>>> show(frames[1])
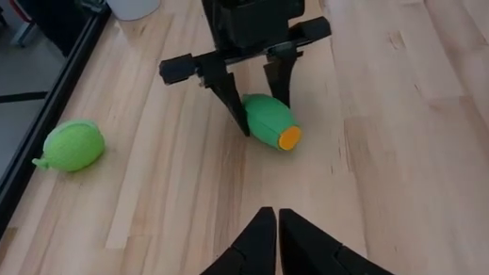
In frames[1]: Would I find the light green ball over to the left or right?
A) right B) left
B
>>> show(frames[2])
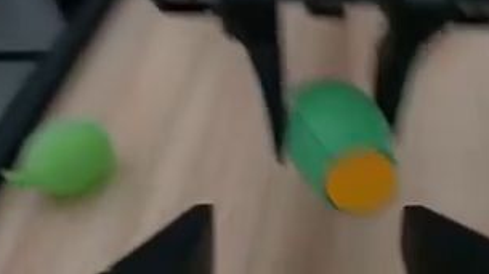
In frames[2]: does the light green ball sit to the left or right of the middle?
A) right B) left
B
